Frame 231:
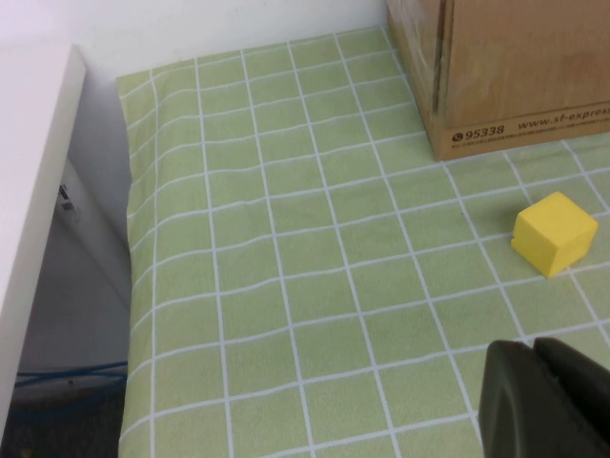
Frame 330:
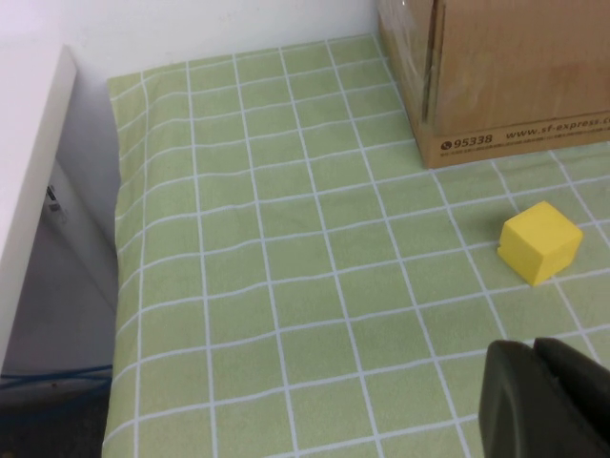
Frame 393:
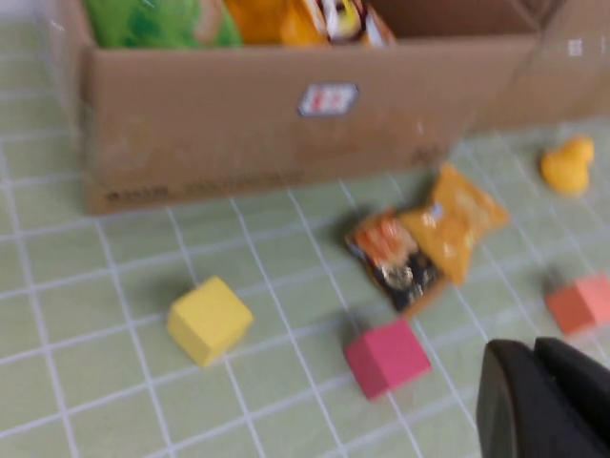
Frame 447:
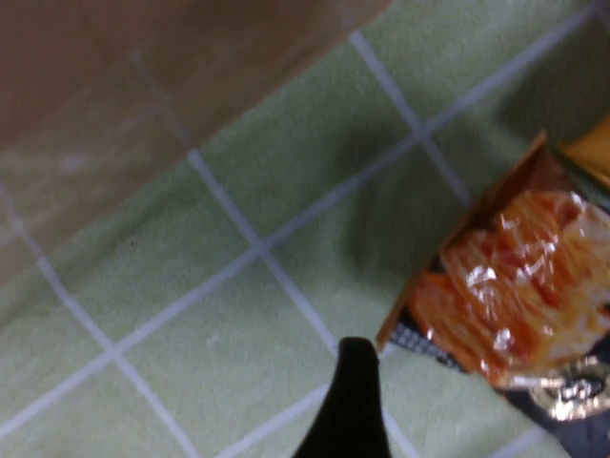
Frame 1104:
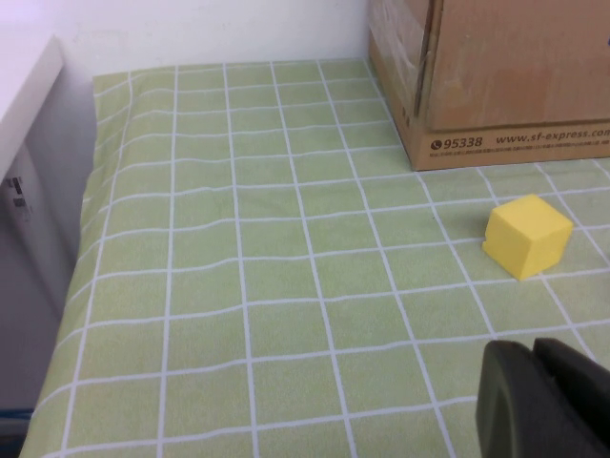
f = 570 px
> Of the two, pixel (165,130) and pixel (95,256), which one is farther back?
Pixel (165,130), it's more distant.
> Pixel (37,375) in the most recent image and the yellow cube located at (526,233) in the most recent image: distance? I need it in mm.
Roughly 909 millimeters in a straight line.
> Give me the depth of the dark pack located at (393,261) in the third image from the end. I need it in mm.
Looks like 438 millimeters.
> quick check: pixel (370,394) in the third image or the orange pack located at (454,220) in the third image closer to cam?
Pixel (370,394) in the third image, by the look of it.
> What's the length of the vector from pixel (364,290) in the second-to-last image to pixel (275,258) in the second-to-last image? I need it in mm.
Approximately 25 millimeters.
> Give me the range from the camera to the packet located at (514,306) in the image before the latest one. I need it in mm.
About 131 millimeters from the camera.
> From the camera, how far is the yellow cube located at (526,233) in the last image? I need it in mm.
I'd estimate 358 millimeters.
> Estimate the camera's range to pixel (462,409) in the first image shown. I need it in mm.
It's roughly 348 millimeters from the lens.
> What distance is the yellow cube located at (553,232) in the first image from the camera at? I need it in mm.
Around 376 millimeters.
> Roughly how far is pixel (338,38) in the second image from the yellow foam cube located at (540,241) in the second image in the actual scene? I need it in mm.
Around 346 millimeters, point to point.
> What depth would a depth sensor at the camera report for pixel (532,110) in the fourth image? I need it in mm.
Looks like 143 millimeters.
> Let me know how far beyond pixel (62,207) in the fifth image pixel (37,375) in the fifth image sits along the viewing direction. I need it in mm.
Estimated 251 millimeters.
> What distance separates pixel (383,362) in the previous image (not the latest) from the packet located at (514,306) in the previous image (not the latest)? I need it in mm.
Somewhere around 47 millimeters.
